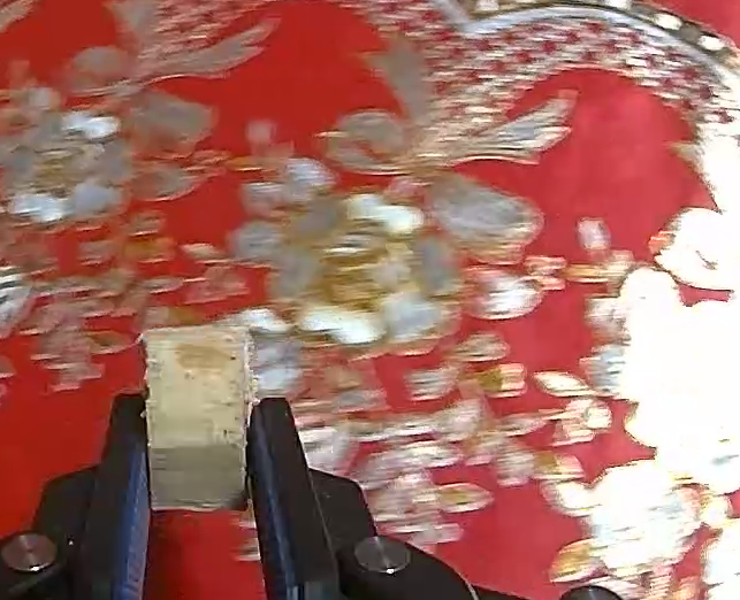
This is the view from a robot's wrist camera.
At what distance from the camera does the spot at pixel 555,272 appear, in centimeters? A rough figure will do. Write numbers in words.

nineteen centimetres

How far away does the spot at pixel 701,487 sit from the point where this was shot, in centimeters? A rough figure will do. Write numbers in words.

seventeen centimetres

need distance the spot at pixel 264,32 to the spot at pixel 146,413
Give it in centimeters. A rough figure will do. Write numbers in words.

seventeen centimetres

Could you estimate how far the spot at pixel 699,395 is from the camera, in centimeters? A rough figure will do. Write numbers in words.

eighteen centimetres

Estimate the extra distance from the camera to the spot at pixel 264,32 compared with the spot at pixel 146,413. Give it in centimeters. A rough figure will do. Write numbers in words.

thirteen centimetres

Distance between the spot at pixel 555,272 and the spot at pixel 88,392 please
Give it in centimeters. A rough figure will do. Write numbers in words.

thirteen centimetres

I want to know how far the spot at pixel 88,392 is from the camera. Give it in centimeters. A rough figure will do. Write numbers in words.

eighteen centimetres

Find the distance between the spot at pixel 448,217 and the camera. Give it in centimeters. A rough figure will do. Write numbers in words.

twenty centimetres

